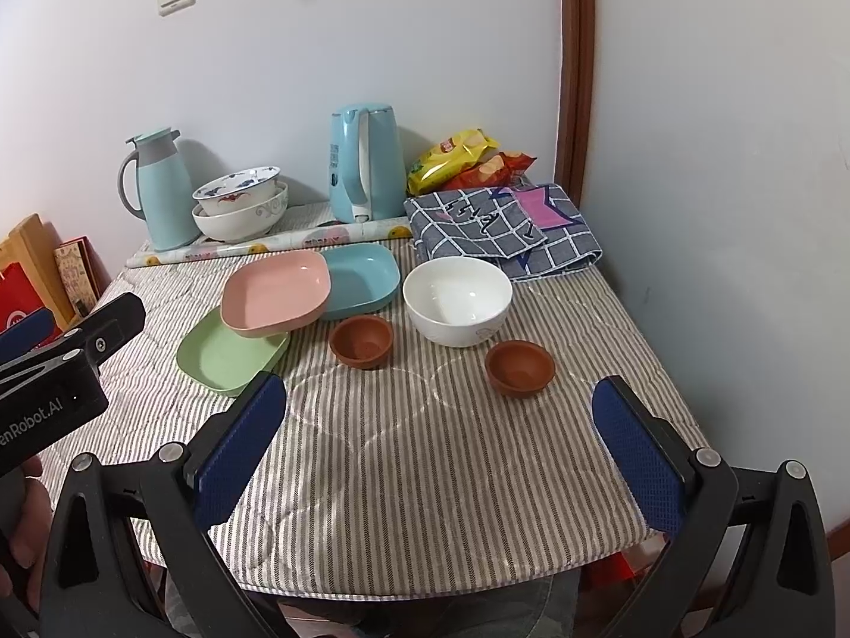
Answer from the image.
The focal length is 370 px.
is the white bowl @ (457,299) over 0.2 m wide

Nope

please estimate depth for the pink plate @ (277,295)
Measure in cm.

43.8 cm

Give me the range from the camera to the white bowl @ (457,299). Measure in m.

0.448 m

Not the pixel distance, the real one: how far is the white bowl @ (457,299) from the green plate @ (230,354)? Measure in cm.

29.4 cm

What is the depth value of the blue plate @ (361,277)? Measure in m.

0.515 m

